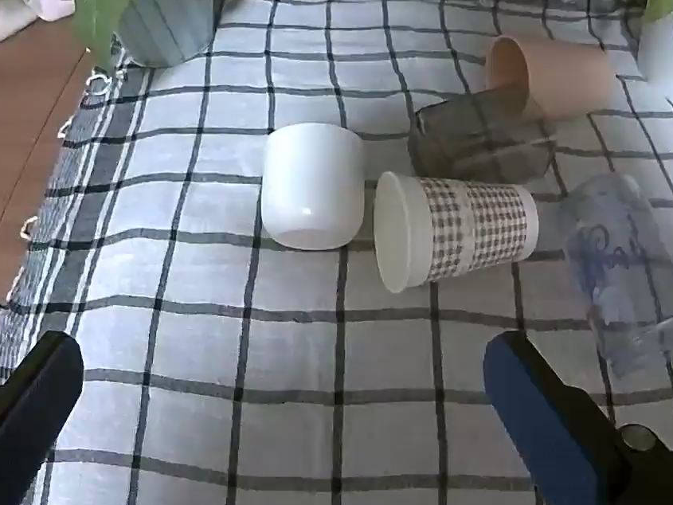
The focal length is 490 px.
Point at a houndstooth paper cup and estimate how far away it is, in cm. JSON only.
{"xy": [432, 228], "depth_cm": 25.9}
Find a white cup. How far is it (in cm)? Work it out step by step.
Location: (312, 174)
Endpoints: (312, 123), (312, 249)
Apparent span = 249 - 123 = 126 px
Physical span ≈ 7.9 cm
Distance = focal length × physical span / apparent span = 490 × 7.9 / 126 = 30.7 cm
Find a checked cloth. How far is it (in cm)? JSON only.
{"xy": [281, 462], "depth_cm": 24.6}
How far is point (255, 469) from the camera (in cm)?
24.4
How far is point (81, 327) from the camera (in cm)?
30.5
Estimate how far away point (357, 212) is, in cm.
29.6
